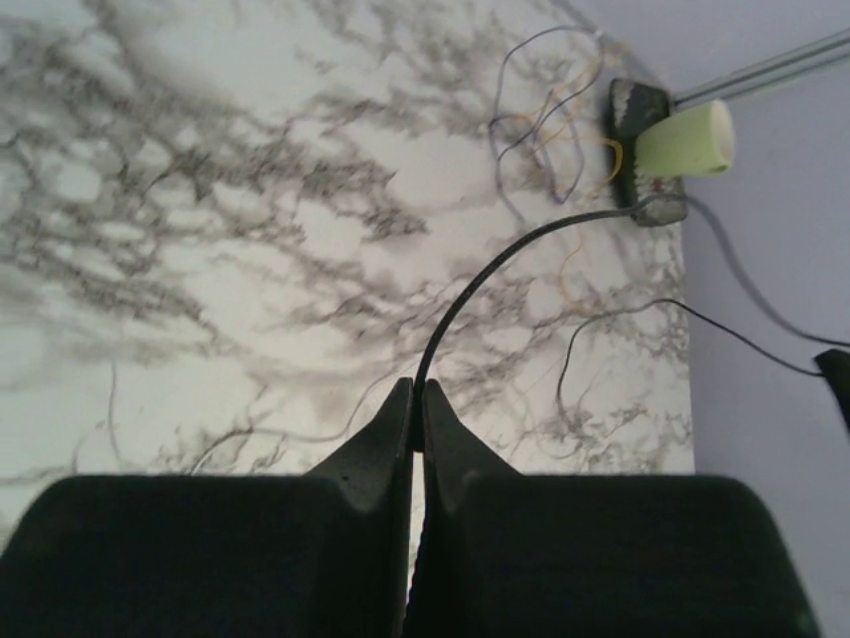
Q1. Measure the width of the pale green cup at <692, 142> from the image.
A) 80 mm
B) 47 mm
C) 136 mm
A1. A

